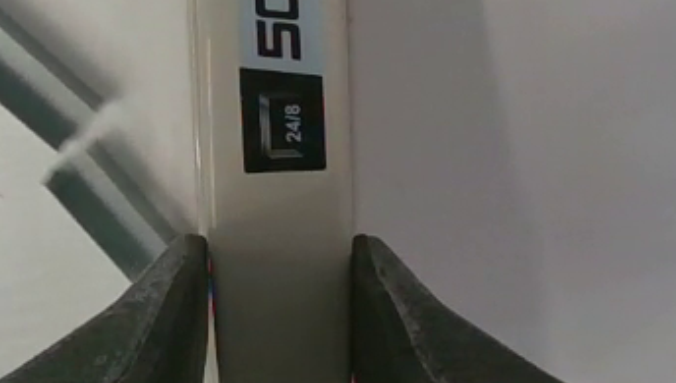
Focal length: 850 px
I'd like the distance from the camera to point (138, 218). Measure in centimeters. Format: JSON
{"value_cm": 18}
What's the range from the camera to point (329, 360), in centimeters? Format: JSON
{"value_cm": 14}
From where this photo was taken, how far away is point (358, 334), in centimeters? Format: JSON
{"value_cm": 13}
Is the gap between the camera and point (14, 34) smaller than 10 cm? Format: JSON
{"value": false}
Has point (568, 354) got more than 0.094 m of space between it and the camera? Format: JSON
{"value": true}
